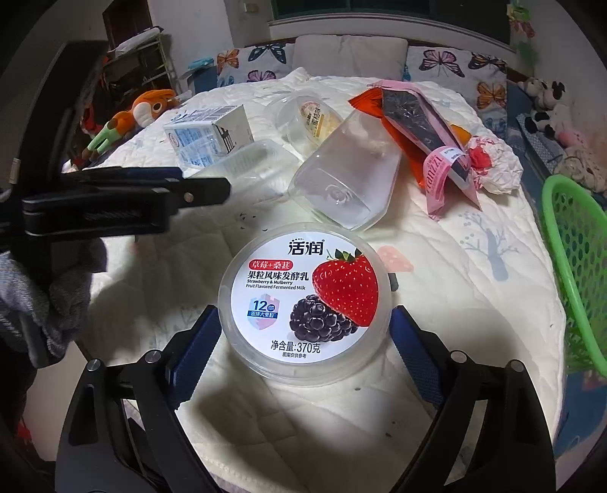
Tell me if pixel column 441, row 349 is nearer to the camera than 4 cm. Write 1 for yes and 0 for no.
0
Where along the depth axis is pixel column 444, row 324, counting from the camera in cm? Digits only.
10.7
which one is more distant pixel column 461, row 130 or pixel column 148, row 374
pixel column 461, row 130
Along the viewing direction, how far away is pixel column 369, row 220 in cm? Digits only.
13.5
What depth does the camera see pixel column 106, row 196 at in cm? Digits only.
6.9
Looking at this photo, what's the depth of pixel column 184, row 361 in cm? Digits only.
7.0
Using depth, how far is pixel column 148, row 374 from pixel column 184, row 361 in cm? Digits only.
1.6
